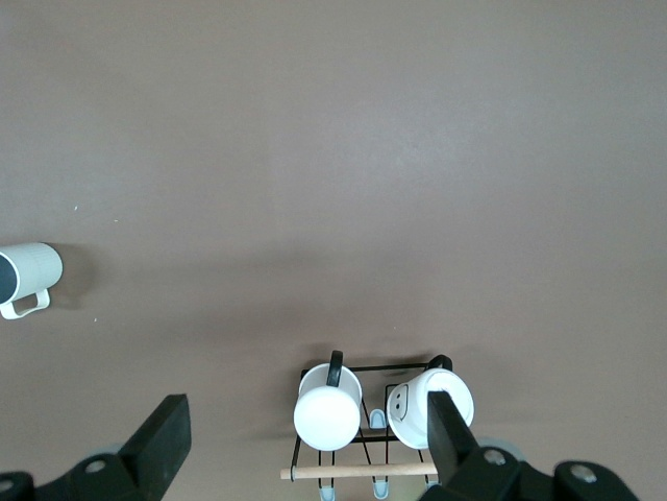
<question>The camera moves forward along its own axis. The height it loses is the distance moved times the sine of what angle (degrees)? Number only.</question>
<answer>82</answer>
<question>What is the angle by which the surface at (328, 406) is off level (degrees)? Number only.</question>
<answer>10</answer>
